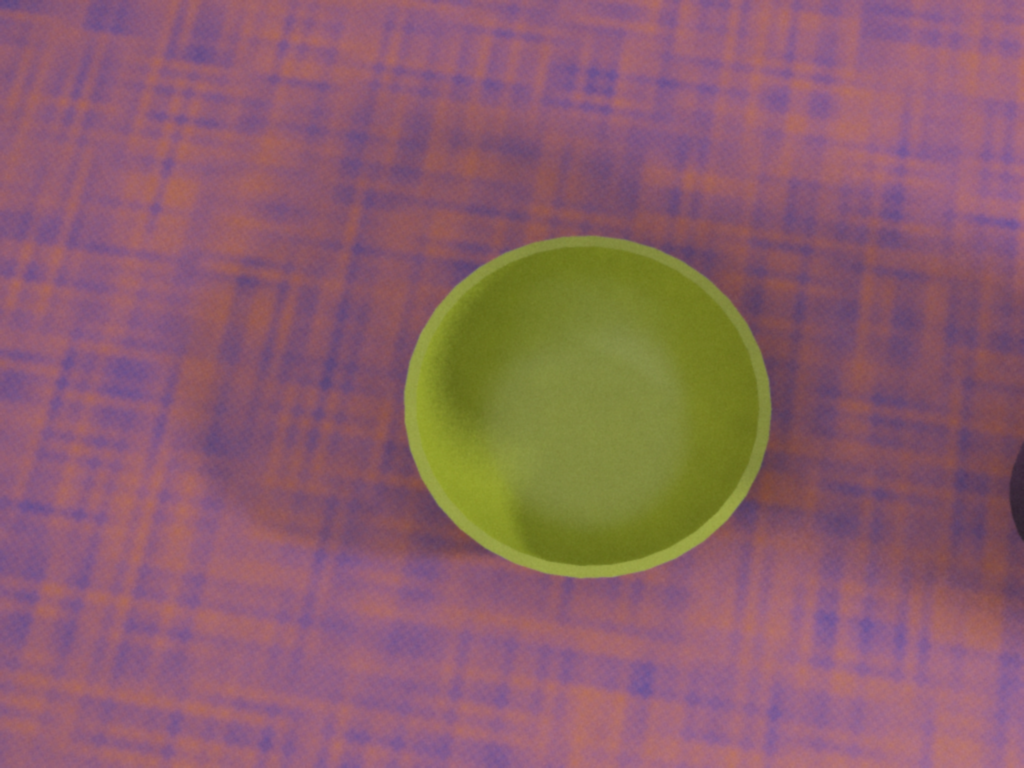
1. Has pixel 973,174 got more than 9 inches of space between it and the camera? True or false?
true
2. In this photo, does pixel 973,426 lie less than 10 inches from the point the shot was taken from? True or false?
false
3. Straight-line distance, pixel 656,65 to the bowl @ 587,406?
Best guess: 4.4 inches.
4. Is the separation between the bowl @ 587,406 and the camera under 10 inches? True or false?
false
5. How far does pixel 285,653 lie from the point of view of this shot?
I'd say 17.0 inches.
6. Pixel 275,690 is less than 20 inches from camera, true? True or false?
true
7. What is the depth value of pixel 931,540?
About 17.4 inches.
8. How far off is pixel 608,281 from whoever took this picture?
Maybe 17.7 inches.
